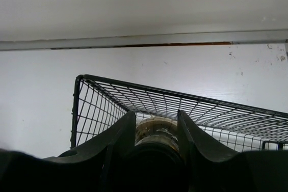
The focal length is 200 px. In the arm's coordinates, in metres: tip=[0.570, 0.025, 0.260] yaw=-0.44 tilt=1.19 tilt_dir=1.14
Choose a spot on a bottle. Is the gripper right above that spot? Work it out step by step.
Bottle: pixel (155, 169)
Spot straight below the gripper: (164, 138)
Gap right in the image ≈ 0.004 m
Gap up in the image ≈ -0.034 m
Image right, in the arm's axes = (cos(yaw), sin(yaw)) = (cos(-0.44), sin(-0.44)) = (0.905, -0.426)
Image up, in the arm's axes = (-sin(yaw), cos(yaw)) = (0.426, 0.905)
Move = gap right × image right + gap up × image up = 0.004 × (0.905, -0.426) + (-0.034) × (0.426, 0.905) = (-0.011, -0.032) m
New position = tip + move = (0.570, 0.025) + (-0.011, -0.032) = (0.559, -0.007) m
Distance to move = √((-0.011)² + (-0.032)²) = 0.034 m
Lined up (within 0.02 m)? 0.034 ≥ 0.02, so no
